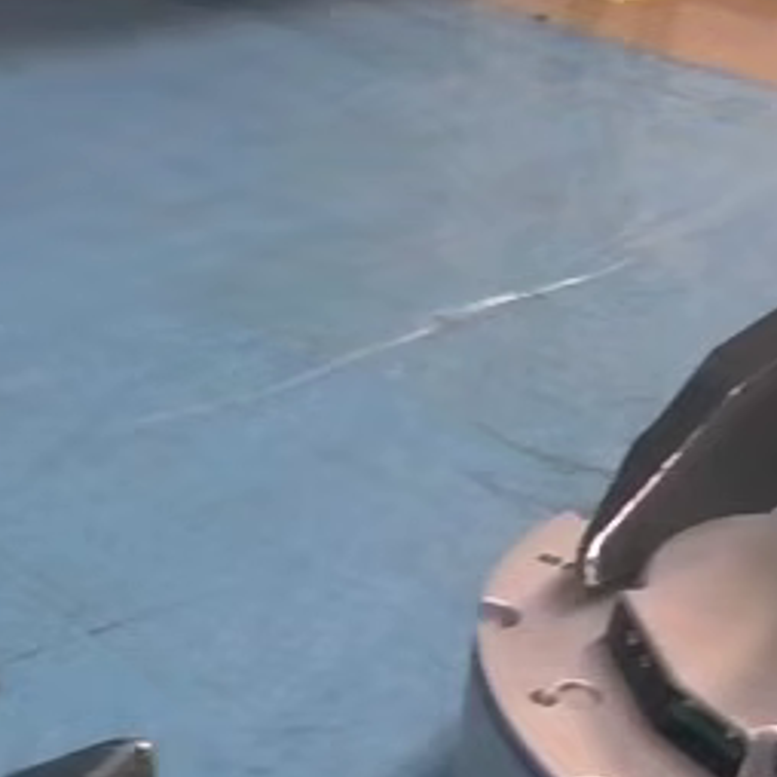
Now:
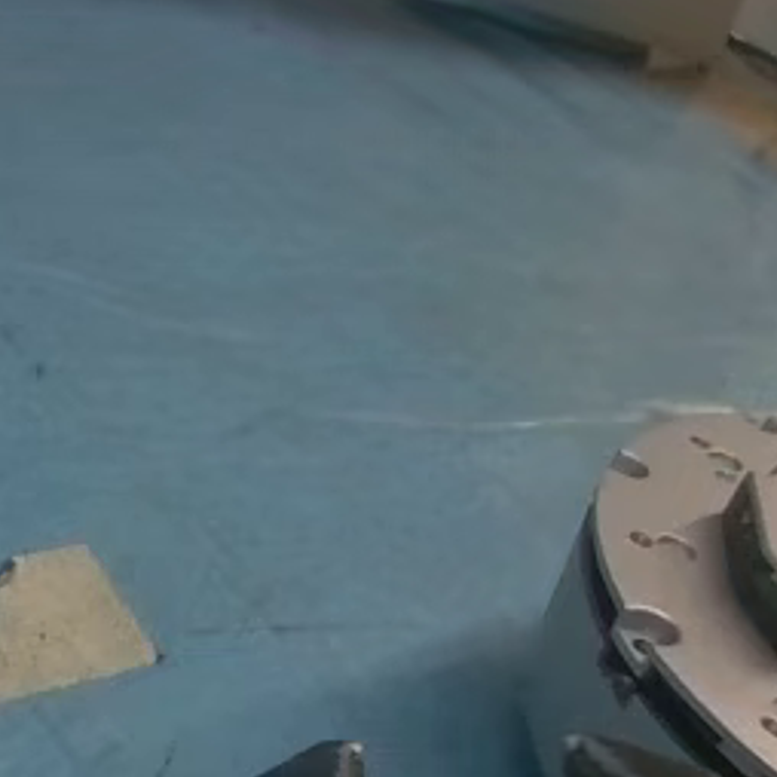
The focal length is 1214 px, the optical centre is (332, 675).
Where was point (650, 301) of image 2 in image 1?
[435, 210]
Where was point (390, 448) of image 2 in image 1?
[185, 437]
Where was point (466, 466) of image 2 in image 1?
[259, 431]
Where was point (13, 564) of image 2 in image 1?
out of view
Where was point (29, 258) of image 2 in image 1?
out of view
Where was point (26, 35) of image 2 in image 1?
out of view
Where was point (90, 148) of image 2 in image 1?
out of view
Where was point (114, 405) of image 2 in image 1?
out of view
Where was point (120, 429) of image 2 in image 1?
out of view
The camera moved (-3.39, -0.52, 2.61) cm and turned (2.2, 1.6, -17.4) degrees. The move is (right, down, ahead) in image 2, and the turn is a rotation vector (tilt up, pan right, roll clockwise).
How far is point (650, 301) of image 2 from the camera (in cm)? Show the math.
Match in image 1: (435, 210)
Lens distortion: small
With the camera's turn undone = (435, 210) rotated by (-2.2, -1.6, 17.4) degrees = (525, 309)
Parallax in x = 525 - 650 = -125 px
Pixels from centre = 525 - 332 = 193 px
Depth = (focal length × move right - pixels from centre × move ahead) / parallax = (1214 × (-3.39) - 193 × 2.61) / (-125) = (-4115.46 - 503.73) / (-125) = -4619.19 / (-125) = 37.0 cm
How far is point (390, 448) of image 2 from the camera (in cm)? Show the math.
Match in image 1: (185, 437)
Lens distortion: small
With the camera's turn undone = (185, 437) rotated by (-2.2, -1.6, 17.4) degrees = (223, 446)
Parallax in x = 223 - 390 = -167 px
Pixels from centre = 223 - 332 = -109 px
Depth = (focal length × move right - pixels from centre × move ahead) / parallax = (1214 × (-3.39) - (-109) × 2.61) / (-167) = (-4115.46 - (-284.49)) / (-167) = -3830.97 / (-167) = 22.9 cm
